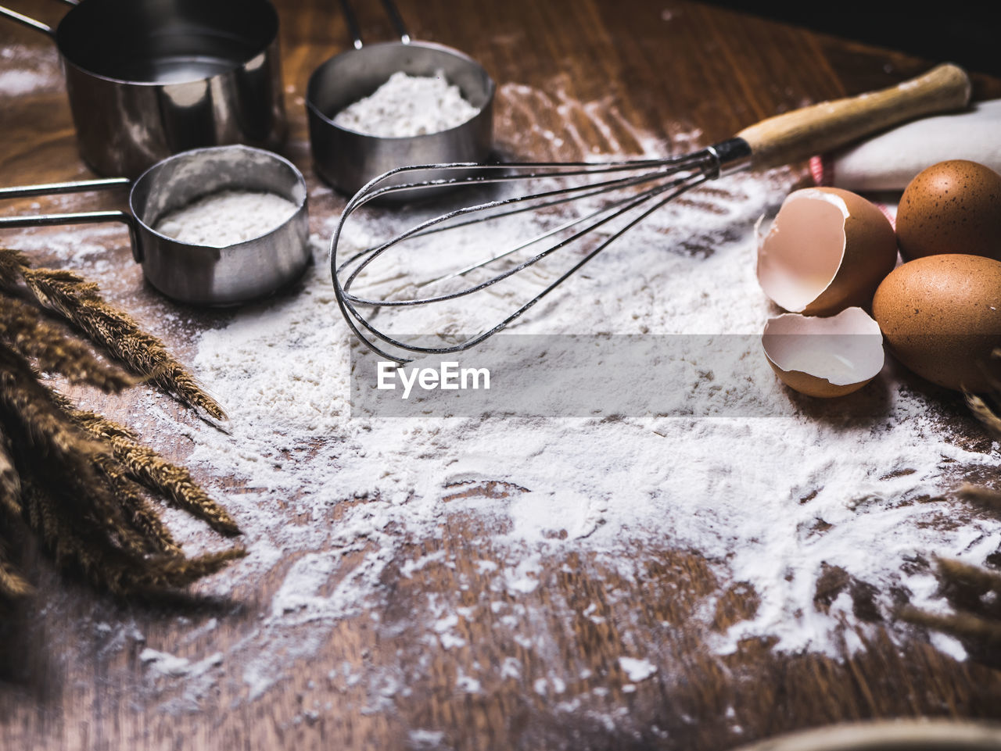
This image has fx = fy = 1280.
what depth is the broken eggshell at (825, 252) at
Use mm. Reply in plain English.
The broken eggshell at (825, 252) sits 463 mm from the camera.
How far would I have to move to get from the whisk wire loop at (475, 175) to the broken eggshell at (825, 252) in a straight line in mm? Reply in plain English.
A straight line from the whisk wire loop at (475, 175) to the broken eggshell at (825, 252) would be 148 mm long.
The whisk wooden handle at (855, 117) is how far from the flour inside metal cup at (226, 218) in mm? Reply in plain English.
The actual distance between the flour inside metal cup at (226, 218) and the whisk wooden handle at (855, 117) is close to 251 mm.
